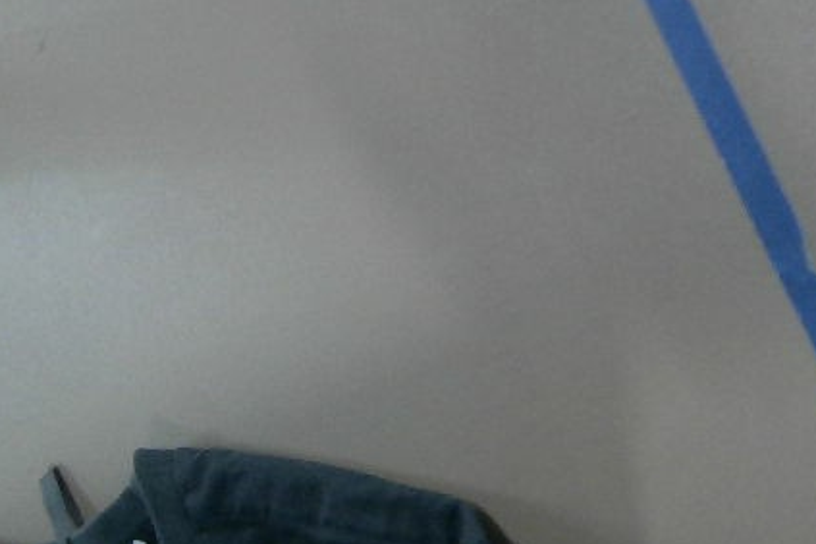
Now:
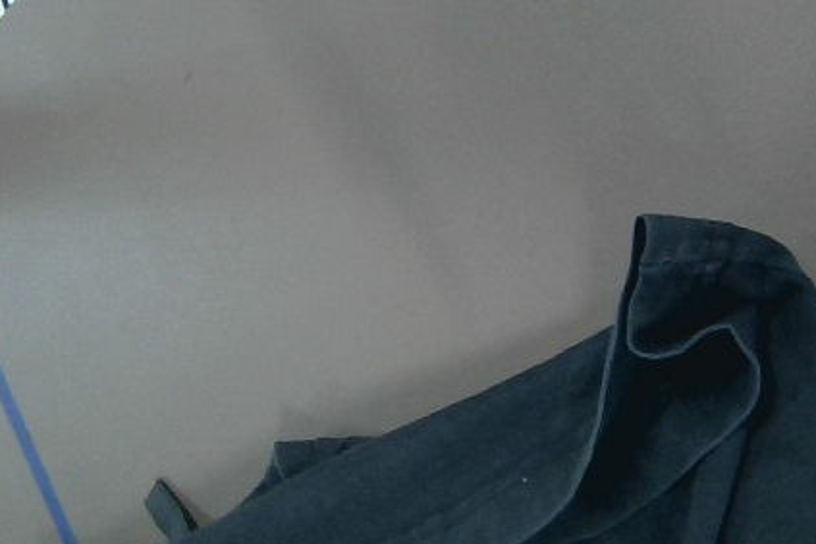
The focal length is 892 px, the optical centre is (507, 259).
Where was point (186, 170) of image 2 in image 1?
[38, 155]
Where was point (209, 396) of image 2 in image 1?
[70, 380]
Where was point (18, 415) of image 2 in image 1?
out of view
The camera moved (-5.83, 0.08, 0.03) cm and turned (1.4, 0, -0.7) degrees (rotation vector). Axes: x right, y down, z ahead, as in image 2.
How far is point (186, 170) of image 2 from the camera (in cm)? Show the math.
Same point in image 1: (38, 155)
Lens distortion: small
With the camera's turn undone = (38, 155) rotated by (-1.4, 0, 0.7) degrees = (40, 171)
Disparity in x = 40 − 186 = -146 px
Pixels from centre = 40 − 507 = -467 px
Depth = (focal length × move right − pixels from centre × move ahead) ÷ disparity = (892 × (-5.83) − (-467) × 0.03) ÷ (-146) = (-5200.36 − (-14.01)) ÷ (-146) = -5186.35 ÷ (-146) = 35.5 cm
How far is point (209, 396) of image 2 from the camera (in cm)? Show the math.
Same point in image 1: (70, 380)
Lens distortion: small
With the camera's turn undone = (70, 380) rotated by (-1.4, 0, 0.7) degrees = (67, 397)
Disparity in x = 67 − 209 = -142 px
Pixels from centre = 67 − 507 = -440 px
Depth = (focal length × move right − pixels from centre × move ahead) ÷ disparity = (892 × (-5.83) − (-440) × 0.03) ÷ (-142) = (-5200.36 − (-13.2)) ÷ (-142) = -5187.16 ÷ (-142) = 36.5 cm
